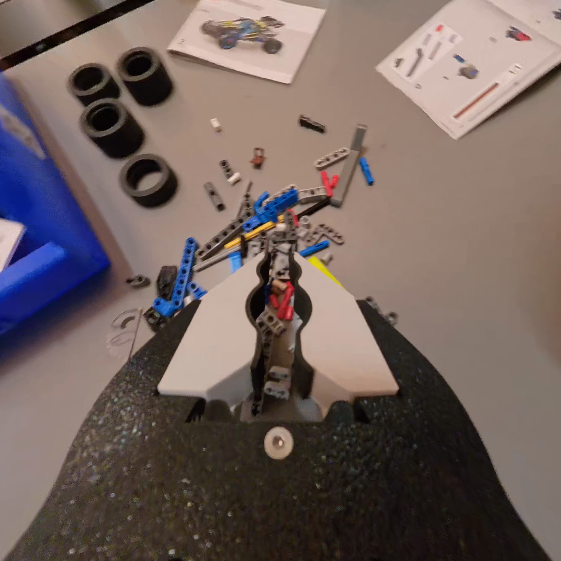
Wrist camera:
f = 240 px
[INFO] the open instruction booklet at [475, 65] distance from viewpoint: 0.200 metres.
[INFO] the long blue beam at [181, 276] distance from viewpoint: 0.176 metres.
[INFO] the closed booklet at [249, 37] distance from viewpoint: 0.239 metres.
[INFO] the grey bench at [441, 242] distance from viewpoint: 0.178 metres.
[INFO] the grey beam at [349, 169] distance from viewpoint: 0.190 metres.
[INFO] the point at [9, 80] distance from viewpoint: 0.248 metres.
